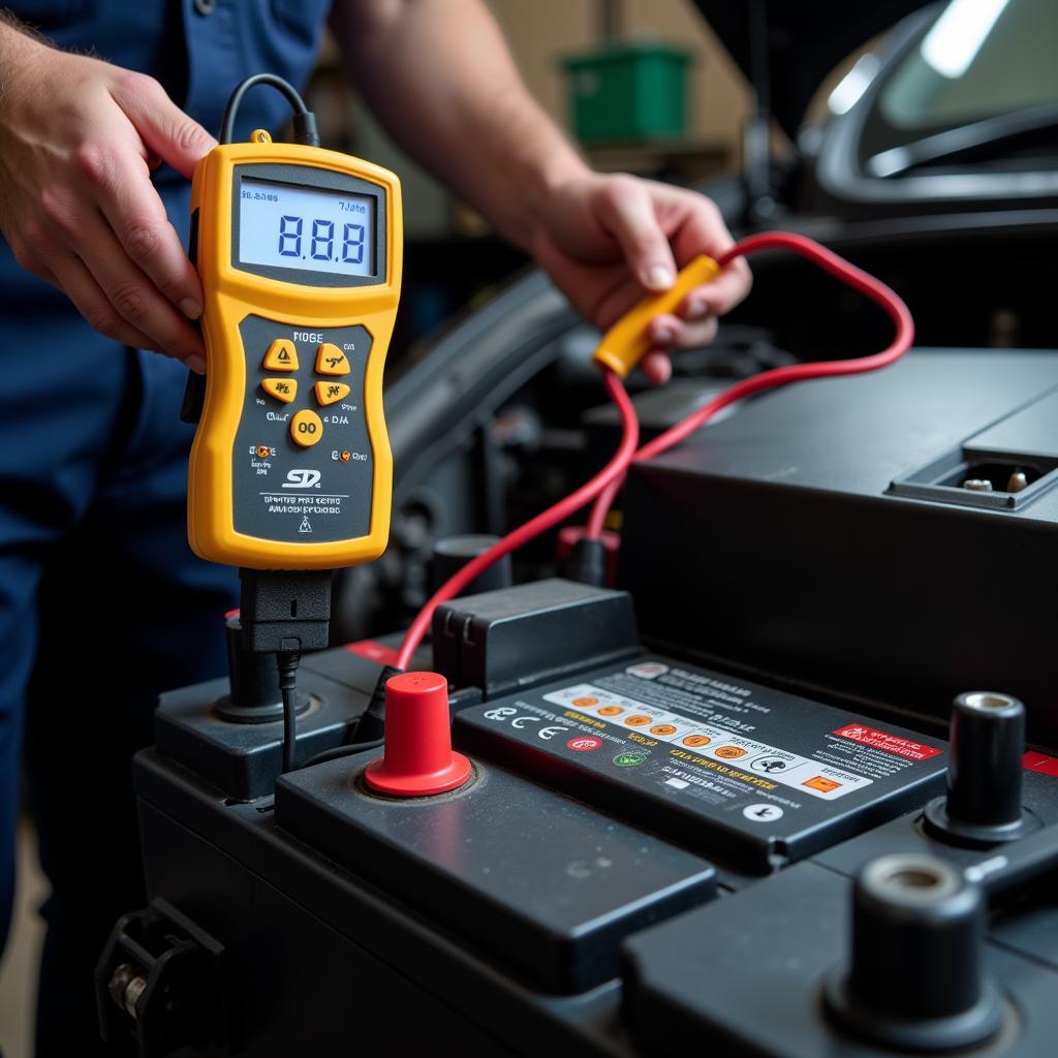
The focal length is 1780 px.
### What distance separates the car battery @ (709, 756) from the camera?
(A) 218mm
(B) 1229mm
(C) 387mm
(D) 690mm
D

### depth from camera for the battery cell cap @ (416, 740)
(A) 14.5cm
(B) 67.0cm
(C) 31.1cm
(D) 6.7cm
B

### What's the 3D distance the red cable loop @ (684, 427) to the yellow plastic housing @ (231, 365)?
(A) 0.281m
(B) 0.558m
A

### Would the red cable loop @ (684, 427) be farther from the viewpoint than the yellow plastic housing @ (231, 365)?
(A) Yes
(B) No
A

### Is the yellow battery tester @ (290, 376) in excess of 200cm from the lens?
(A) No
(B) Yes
A

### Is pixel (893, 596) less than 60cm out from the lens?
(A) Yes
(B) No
B

